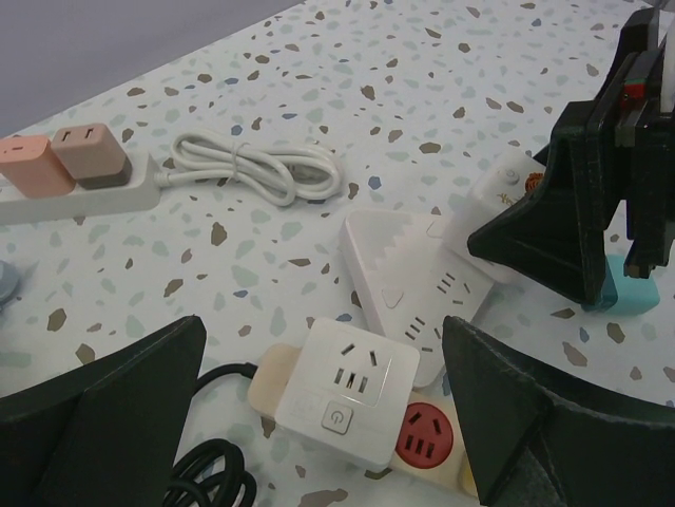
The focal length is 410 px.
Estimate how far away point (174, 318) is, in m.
0.319
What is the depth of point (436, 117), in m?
0.427
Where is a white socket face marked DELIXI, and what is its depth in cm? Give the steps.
Position in the image: (345, 396)
Opposite edges: (328, 448), (374, 335)
Span in the image = √((374 - 328)² + (448 - 335)²) = 122 px
Physical span ≈ 5.8 cm
Depth = focal length · physical span / span in the image = 410 · 5.8 / 122 = 19.5 cm
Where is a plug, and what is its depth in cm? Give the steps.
Position in the image: (90, 152)
Opposite edges: (69, 173), (116, 140)
Span in the image = √((116 - 69)² + (173 - 140)²) = 57 px
Physical span ≈ 4.6 cm
Depth = focal length · physical span / span in the image = 410 · 4.6 / 57 = 33.1 cm
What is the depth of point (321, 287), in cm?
33.0
